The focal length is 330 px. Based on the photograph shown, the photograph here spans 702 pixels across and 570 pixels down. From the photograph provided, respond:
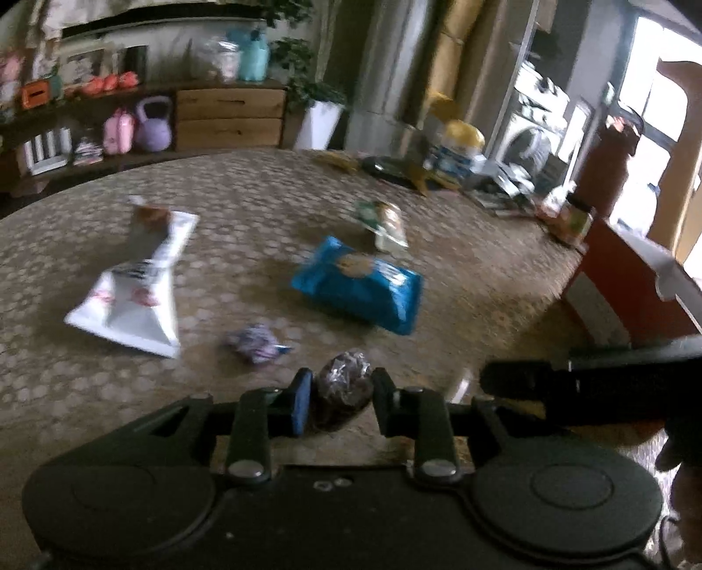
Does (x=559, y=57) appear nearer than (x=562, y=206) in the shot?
No

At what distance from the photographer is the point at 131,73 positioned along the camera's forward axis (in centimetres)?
99.1

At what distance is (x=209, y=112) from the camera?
1176 mm

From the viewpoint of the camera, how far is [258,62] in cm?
118.2

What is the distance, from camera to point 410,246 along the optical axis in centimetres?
33.2

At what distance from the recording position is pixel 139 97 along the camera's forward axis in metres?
1.029

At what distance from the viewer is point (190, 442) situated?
0.068m

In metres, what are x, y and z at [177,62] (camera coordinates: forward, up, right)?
(1.167, 1.195, -0.849)

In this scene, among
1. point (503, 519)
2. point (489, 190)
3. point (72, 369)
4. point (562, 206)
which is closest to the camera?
point (503, 519)

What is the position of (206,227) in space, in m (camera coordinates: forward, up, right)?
(0.286, 0.068, -0.131)

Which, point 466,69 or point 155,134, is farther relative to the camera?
point 466,69

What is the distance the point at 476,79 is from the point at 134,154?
164.4 centimetres

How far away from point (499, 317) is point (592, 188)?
0.432 m

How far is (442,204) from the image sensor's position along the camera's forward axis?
0.442 metres

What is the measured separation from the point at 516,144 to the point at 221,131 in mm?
1569

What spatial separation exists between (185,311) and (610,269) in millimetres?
384

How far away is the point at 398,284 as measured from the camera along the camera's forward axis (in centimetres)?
23.0

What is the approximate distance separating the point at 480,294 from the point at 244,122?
4.573 ft

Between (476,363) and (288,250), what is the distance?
181 mm

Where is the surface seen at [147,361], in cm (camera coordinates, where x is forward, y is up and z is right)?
(17.2, -3.8, -12.1)

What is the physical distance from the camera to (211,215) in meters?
0.302

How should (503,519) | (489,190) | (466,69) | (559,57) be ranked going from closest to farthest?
1. (503,519)
2. (489,190)
3. (466,69)
4. (559,57)
